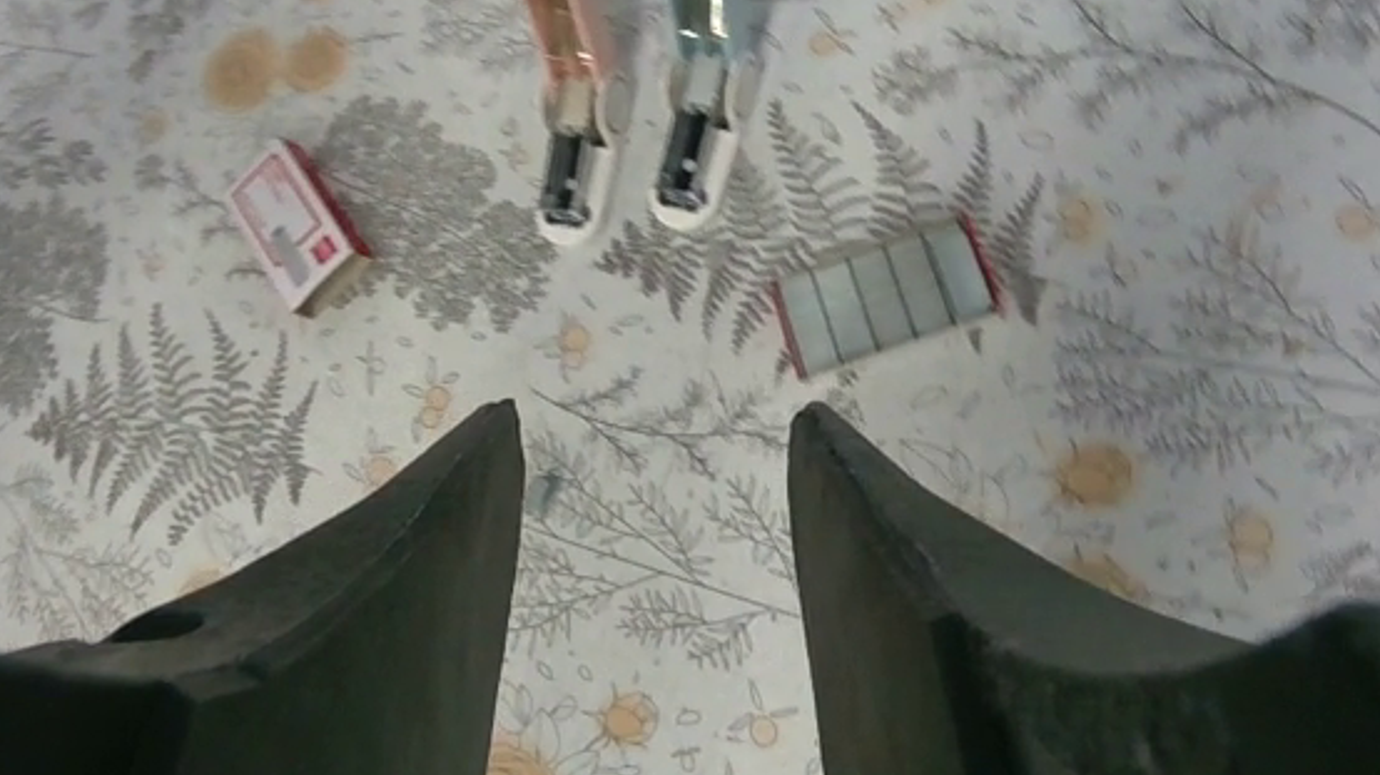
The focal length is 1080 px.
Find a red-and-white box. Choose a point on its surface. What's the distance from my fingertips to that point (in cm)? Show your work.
Where the fingertips would meet: pixel (652, 424), depth ≈ 14.9 cm
Red-and-white box: pixel (307, 242), depth ≈ 43.2 cm
Ahead = object depth − fingertip depth = 43.2 − 14.9 = 28.3 cm
Right of the fingertips ≈ -14.0 cm
Down from the fingertips ≈ -3.8 cm
Distance = √(ahead² + right² + down²) = √(28.3² + (-14.0)² + (-3.8)²) = 31.8 cm
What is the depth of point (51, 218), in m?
0.508
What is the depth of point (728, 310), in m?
0.381
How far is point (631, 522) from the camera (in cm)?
37.8
